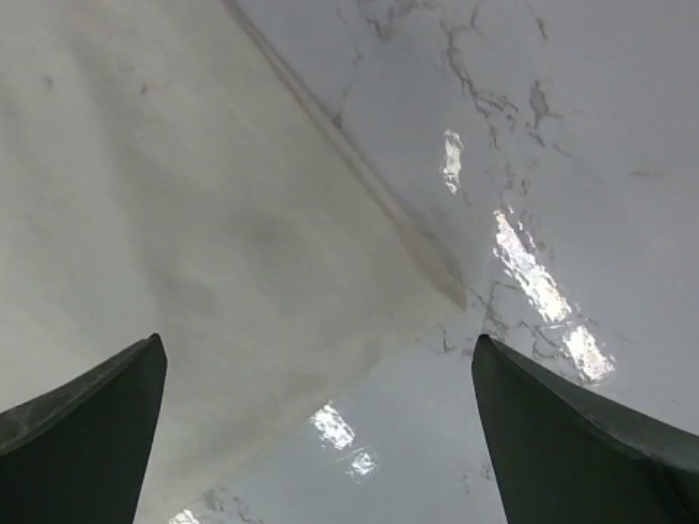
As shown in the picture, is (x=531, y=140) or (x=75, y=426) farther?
(x=531, y=140)

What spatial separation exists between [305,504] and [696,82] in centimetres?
19.6

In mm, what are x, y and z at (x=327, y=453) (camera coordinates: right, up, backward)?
(-8, -72, -213)

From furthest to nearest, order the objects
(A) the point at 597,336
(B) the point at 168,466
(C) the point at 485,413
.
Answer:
(B) the point at 168,466 > (A) the point at 597,336 > (C) the point at 485,413

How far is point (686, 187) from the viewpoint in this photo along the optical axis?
0.597ft

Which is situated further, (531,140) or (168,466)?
(168,466)

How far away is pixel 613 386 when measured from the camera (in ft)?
0.653

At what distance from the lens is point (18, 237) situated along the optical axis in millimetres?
200

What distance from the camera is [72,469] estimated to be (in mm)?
93

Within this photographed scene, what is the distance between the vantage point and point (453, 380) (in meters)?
0.203

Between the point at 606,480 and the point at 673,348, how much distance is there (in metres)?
0.134

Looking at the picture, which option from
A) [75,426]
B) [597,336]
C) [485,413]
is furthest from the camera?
[597,336]

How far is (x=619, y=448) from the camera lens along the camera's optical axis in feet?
0.261

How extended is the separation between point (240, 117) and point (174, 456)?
131 millimetres

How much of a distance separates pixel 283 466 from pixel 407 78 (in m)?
0.147

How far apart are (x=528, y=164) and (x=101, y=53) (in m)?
0.143

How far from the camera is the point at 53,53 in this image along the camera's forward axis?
0.184 metres

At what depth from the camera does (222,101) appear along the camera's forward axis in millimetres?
184

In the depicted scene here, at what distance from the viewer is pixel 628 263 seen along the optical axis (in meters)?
0.189

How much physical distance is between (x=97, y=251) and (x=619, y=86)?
0.592 feet

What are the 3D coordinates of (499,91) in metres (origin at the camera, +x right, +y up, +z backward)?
(0.046, 0.053, -0.179)

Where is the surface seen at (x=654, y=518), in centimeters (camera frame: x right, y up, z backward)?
(3.7, -3.1, -7.0)

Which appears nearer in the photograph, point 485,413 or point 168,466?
point 485,413
